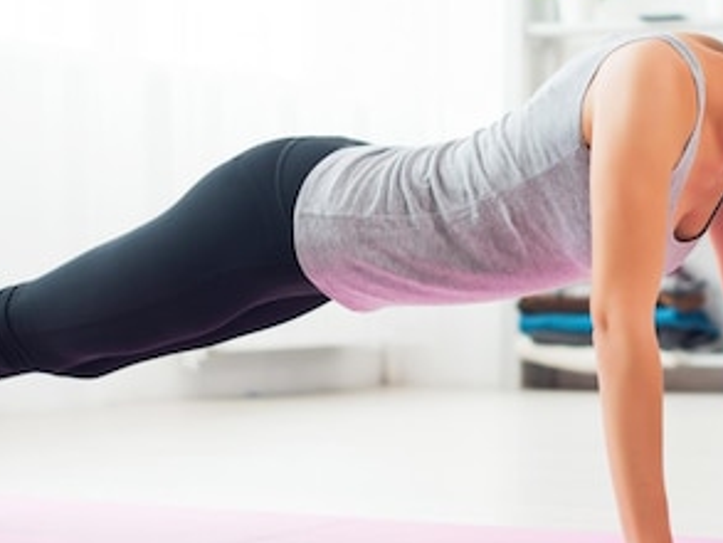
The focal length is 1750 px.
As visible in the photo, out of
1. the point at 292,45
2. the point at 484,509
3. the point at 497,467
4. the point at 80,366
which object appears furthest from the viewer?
the point at 292,45

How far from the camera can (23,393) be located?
4.14 metres

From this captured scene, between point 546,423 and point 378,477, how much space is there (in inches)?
51.6

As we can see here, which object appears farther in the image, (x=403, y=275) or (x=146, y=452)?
(x=146, y=452)

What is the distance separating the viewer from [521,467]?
3135 mm

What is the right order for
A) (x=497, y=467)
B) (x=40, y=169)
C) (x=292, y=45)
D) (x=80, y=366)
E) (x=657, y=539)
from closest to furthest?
(x=657, y=539) < (x=80, y=366) < (x=497, y=467) < (x=40, y=169) < (x=292, y=45)

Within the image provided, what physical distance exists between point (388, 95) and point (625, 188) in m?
3.82

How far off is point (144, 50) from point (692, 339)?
6.18 ft

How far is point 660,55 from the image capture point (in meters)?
1.73

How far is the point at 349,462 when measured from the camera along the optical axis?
318 centimetres

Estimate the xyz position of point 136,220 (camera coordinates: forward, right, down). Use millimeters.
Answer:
(4433, -566, -128)

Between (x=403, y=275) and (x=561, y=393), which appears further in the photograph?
(x=561, y=393)

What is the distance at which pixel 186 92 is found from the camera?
15.0ft

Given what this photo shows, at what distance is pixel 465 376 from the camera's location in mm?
5660

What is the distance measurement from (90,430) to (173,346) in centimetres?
174

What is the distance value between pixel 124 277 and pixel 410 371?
380cm

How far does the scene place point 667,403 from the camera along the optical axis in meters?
4.79

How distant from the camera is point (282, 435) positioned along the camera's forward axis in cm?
372

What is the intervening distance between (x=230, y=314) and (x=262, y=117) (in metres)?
2.88

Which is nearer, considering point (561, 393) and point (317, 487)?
point (317, 487)

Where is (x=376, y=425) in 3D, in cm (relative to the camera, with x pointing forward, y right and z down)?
(404, 3, 36)

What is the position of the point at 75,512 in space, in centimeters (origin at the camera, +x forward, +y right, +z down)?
(241, -39, 33)

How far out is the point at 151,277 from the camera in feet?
6.43
